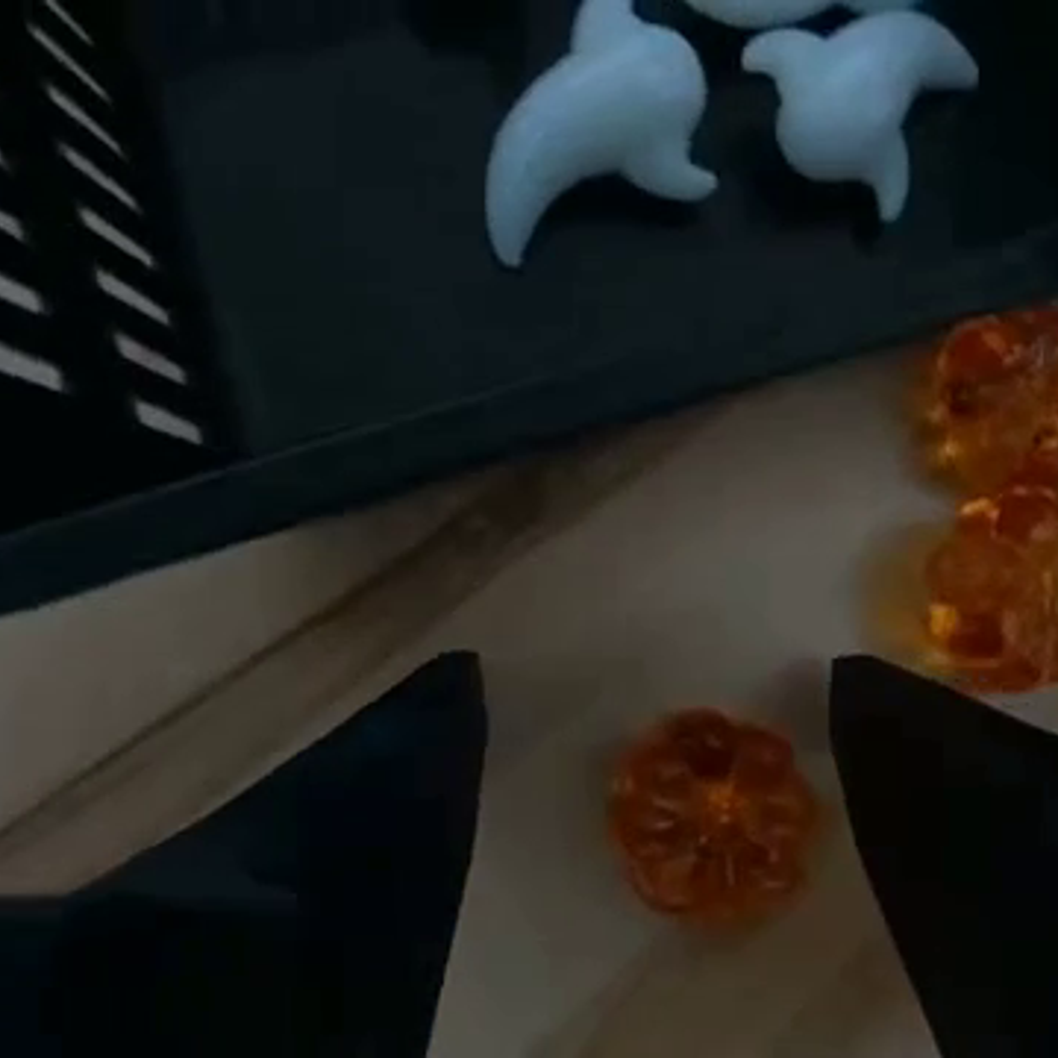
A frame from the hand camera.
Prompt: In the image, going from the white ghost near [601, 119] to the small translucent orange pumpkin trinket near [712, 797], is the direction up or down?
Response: down

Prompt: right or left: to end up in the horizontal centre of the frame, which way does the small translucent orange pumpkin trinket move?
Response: left

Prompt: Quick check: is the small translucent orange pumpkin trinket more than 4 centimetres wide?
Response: no

